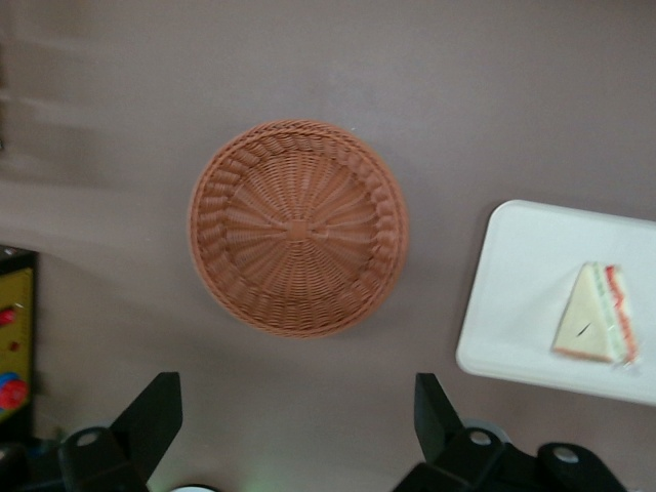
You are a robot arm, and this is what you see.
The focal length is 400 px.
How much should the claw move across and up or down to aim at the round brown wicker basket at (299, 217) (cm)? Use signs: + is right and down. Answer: -2.9, -3.2
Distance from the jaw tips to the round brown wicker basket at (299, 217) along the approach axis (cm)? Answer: 41.0
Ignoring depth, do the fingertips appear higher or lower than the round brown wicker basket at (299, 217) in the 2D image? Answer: lower
